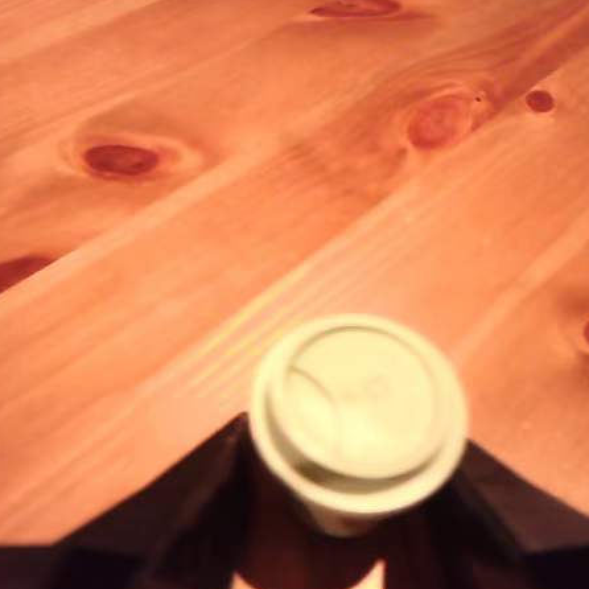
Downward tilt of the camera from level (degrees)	53°
